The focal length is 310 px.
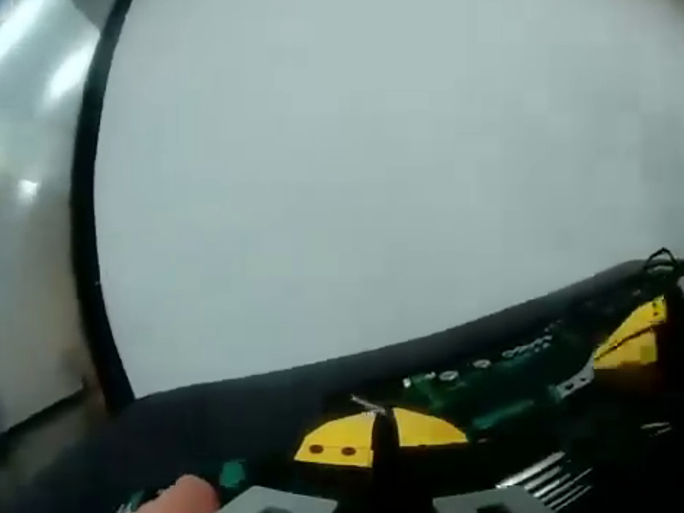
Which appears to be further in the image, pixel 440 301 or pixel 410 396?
pixel 440 301

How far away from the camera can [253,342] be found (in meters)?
0.52

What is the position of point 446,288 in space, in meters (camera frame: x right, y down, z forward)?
(0.184, 0.056, 0.519)

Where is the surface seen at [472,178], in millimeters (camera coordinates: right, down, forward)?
(237, -149, 520)

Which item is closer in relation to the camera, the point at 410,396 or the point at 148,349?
the point at 410,396

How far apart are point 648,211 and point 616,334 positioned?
802 mm

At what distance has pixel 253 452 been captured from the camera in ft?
0.76

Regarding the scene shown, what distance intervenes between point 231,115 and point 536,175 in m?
0.62

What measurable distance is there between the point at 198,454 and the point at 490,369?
0.977 feet

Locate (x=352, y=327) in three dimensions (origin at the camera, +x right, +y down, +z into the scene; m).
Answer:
(0.016, 0.122, 0.520)

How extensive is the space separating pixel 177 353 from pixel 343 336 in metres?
0.33

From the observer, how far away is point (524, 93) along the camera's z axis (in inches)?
20.39

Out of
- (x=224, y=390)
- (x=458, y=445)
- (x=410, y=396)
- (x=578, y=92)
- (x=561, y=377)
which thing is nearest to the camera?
(x=458, y=445)

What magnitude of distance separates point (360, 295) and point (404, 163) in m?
0.24

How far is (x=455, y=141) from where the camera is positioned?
52.1cm

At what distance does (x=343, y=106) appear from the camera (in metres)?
0.53

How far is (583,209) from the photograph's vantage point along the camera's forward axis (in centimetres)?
51.6

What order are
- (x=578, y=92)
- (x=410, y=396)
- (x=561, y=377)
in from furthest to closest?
(x=578, y=92) > (x=410, y=396) > (x=561, y=377)

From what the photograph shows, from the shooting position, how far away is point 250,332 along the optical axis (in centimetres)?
52.1

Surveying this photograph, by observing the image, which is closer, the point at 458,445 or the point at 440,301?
the point at 458,445

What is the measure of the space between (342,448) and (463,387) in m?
0.18

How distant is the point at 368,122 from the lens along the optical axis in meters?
0.52

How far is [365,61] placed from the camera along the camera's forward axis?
0.53 meters
